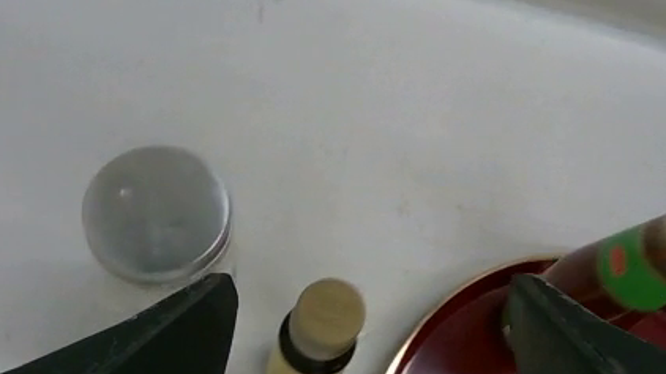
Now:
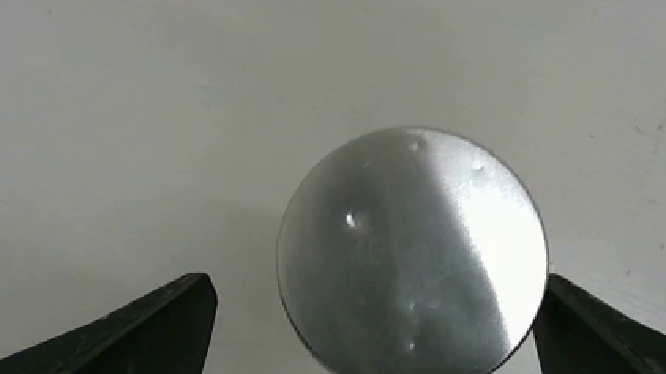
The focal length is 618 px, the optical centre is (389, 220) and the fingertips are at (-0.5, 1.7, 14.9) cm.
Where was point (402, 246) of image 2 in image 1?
[151, 201]
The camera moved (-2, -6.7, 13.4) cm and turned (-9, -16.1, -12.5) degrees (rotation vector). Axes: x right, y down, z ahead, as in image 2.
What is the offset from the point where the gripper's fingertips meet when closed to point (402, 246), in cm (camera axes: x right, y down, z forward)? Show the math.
Match in image 1: (151, 201)
Lens distortion: small
Corrected for the turn = (151, 201) rotated by (9, 16.1, 12.5) degrees = (351, 76)
Disparity in y = 76 − 246 = -170 px
Pixels from centre = 76 − 220 = -144 px
Depth = (focal length × move down − pixels from centre × move ahead) / disparity = (618 × (-6.7) − (-144) × 13.4) / (-170) = (-4140.6 − (-1929.6)) / (-170) = -2211 / (-170) = 13.0 cm
Right of the camera = (x − centre x) × depth / focal length = (402 − 389) × 13.0 / 618 = 0.3 cm
Down from the camera = (y − centre y) × depth / focal length = (246 − 220) × 13.0 / 618 = 0.5 cm
Offset = (right, down, depth) − fingertips = (0.3, 0.5, 13.0) − (-0.5, 1.7, 14.9) = (0.8, -1.2, -1.9) cm
Would the fingertips close on that exact spot? no
